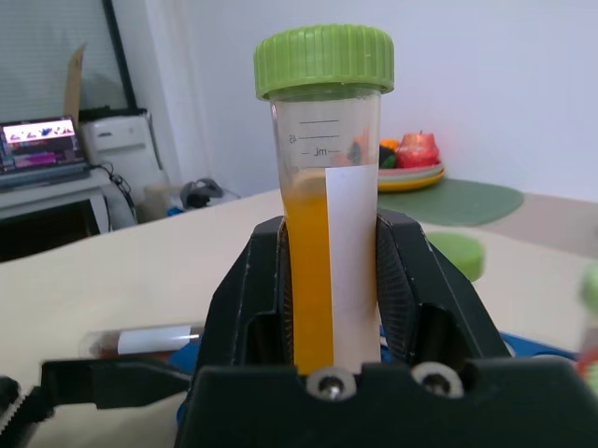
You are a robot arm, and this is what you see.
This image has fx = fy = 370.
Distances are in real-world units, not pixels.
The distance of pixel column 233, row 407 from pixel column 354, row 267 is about 4.5 cm.
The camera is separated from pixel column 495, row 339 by 6.5 cm.
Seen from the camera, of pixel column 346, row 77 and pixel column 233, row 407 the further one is pixel column 346, row 77.
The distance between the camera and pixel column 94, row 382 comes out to 17.6 cm.
